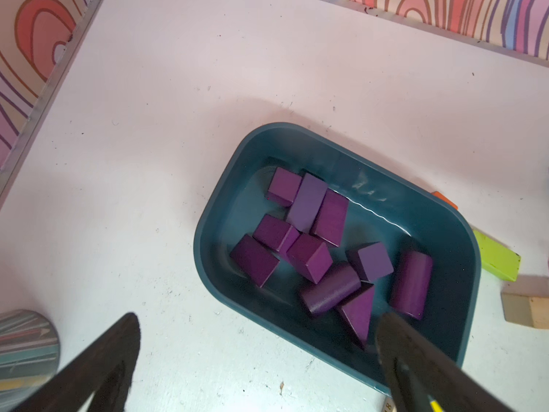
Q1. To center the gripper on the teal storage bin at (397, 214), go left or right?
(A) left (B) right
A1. (B) right

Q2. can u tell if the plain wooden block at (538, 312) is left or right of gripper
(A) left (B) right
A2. (B) right

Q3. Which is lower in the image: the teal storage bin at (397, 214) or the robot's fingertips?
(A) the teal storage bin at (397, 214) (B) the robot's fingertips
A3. (B) the robot's fingertips

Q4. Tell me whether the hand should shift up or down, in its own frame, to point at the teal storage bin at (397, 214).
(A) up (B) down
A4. (B) down

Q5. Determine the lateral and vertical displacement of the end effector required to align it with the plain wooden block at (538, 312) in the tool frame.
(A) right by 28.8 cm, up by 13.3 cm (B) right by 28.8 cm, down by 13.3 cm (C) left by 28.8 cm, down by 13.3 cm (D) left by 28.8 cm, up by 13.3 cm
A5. (B) right by 28.8 cm, down by 13.3 cm

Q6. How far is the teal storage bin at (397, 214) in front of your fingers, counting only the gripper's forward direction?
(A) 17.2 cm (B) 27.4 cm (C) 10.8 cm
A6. (A) 17.2 cm

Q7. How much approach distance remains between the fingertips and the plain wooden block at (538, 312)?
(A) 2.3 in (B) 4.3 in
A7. (B) 4.3 in

